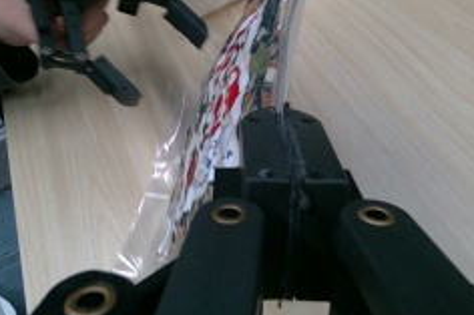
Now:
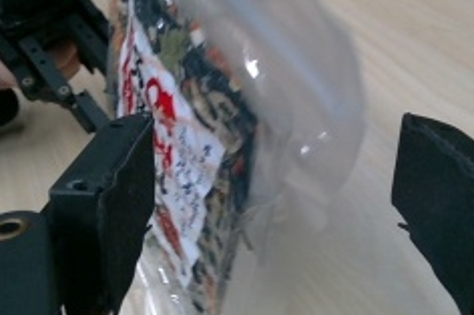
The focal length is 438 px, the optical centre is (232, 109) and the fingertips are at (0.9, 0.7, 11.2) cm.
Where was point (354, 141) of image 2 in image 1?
[374, 130]
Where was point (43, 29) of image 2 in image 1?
out of view
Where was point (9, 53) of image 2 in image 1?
[41, 13]
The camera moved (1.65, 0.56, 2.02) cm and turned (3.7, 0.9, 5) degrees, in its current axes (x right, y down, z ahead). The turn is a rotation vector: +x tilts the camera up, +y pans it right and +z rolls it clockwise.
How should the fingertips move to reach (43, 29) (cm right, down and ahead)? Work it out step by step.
In image 1: out of view, so can't triangulate
Depth ≈ 29.3 cm
Right of the camera = (x - centre x) × depth / focal length = (43 - 232) × 29.3 / 438 = -12.6 cm
Down from the camera = (y - centre y) × depth / focal length = (29 - 109) × 29.3 / 438 = -5.4 cm
From the fingertips = (right, down, depth) - fingertips = (-12.6, -5.4, 29.3) - (0.9, 0.7, 11.2) = (-13.5, -6.1, 18.1) cm
Would closing now pinch that exact spot? no
